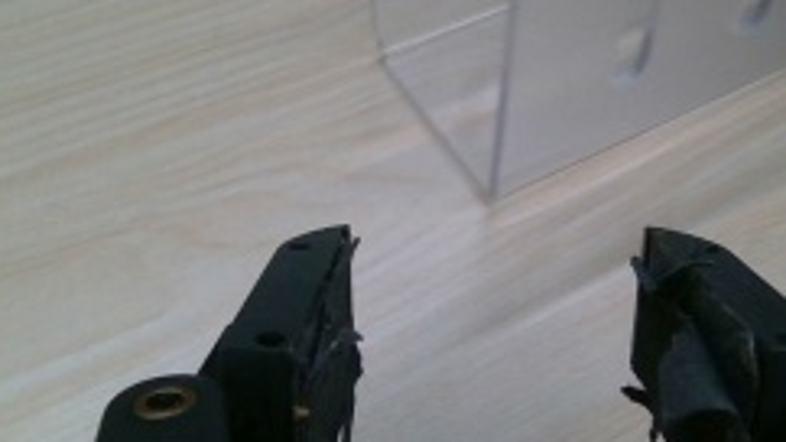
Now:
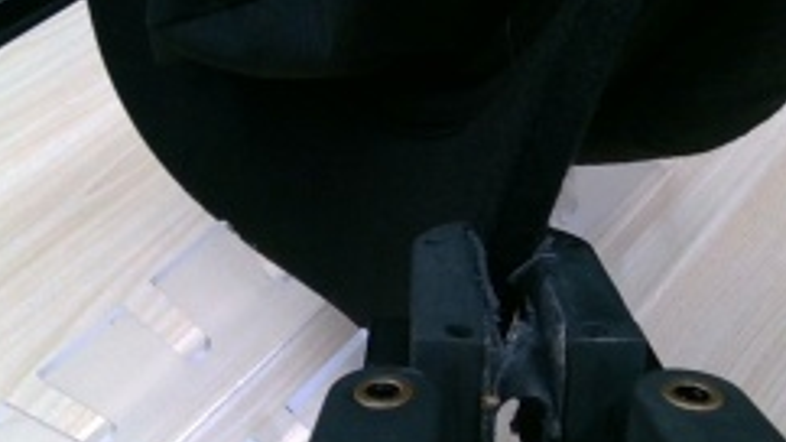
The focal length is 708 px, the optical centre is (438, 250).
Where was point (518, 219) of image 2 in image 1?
moved
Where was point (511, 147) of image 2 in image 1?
moved
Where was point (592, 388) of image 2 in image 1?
on the gripper
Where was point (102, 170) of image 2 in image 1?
out of view
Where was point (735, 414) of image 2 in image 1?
on the gripper
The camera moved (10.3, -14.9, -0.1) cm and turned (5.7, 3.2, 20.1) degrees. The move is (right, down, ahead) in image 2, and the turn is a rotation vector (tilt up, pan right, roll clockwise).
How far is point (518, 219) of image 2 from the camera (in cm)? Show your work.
Match in image 1: it moved, so can't triangulate
Depth ≈ 9.8 cm
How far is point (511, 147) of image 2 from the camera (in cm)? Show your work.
Match in image 1: it moved, so can't triangulate
Depth ≈ 9.3 cm
